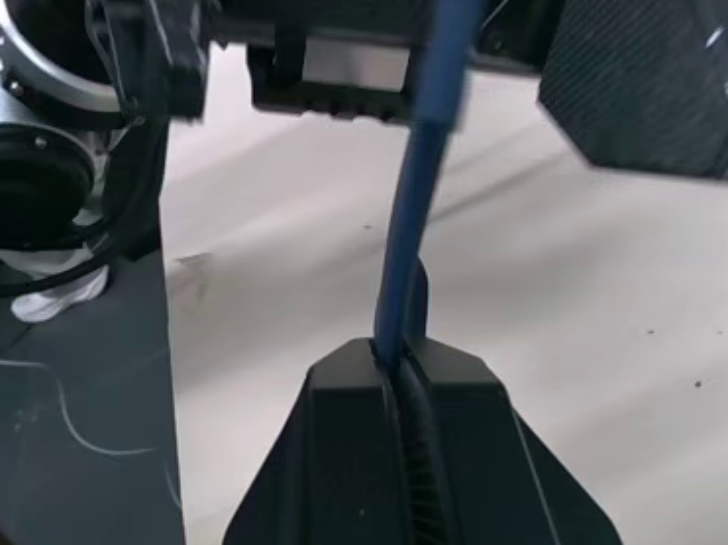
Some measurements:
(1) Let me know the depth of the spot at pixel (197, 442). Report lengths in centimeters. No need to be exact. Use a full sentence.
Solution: Along the camera's viewing axis, the spot at pixel (197, 442) is 28 cm out.
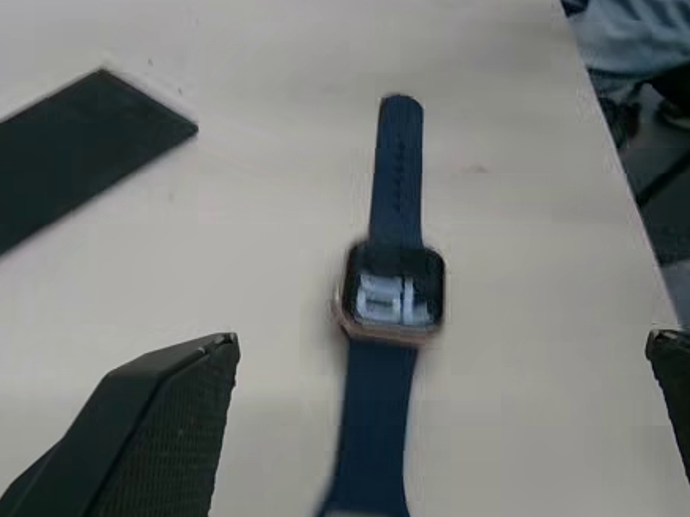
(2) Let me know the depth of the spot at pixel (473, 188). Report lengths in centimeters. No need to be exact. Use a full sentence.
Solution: Along the camera's viewing axis, the spot at pixel (473, 188) is 25 cm out.
